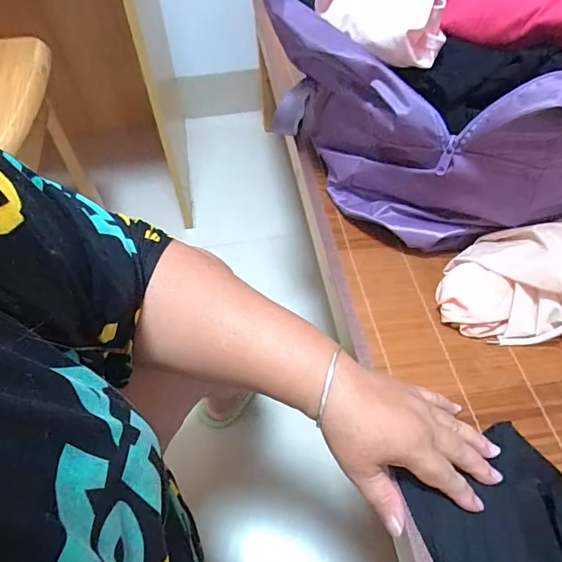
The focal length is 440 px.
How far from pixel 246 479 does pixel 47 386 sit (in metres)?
0.62

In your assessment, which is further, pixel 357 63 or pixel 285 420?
pixel 285 420

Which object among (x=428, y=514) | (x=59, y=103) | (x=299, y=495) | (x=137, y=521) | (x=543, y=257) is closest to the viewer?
(x=137, y=521)

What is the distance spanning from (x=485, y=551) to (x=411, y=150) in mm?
363

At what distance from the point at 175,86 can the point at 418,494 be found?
1.55m

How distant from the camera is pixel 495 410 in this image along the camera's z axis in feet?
1.27

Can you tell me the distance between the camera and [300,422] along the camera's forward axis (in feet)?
2.52

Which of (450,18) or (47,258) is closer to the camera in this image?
(47,258)

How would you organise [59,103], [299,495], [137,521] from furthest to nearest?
[59,103]
[299,495]
[137,521]

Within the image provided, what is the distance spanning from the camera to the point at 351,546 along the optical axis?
0.67 metres

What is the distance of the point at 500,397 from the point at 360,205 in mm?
267

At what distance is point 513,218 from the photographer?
468 millimetres

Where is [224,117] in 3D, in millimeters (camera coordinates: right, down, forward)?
(-210, -588, 1646)

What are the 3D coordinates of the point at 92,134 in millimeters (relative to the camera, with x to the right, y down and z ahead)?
(-692, -528, 1631)

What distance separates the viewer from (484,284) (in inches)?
17.25

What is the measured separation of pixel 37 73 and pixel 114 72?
768mm

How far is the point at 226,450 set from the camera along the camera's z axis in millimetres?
769

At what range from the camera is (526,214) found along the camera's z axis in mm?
459

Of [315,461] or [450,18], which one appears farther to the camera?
[315,461]

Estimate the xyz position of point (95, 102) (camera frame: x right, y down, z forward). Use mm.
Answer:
(-643, -608, 1553)

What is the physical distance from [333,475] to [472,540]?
1.480 feet

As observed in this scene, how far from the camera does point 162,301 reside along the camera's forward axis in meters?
0.33

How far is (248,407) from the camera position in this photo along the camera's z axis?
2.585 ft
